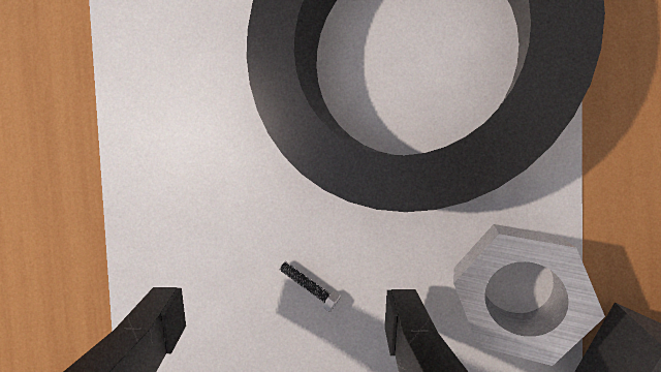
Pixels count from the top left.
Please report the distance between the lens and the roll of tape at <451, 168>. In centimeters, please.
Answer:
around 12.8 centimeters
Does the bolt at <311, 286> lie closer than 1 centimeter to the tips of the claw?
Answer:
nope
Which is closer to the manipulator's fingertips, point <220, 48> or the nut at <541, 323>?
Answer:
the nut at <541, 323>
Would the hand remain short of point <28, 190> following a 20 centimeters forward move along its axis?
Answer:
nope
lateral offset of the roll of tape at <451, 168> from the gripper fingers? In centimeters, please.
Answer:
right 5.6 centimeters
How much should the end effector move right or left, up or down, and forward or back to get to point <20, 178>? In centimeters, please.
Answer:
left 15.5 centimeters, up 2.4 centimeters, forward 8.5 centimeters
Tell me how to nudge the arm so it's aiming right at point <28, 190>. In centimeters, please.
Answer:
left 14.9 centimeters, up 1.8 centimeters
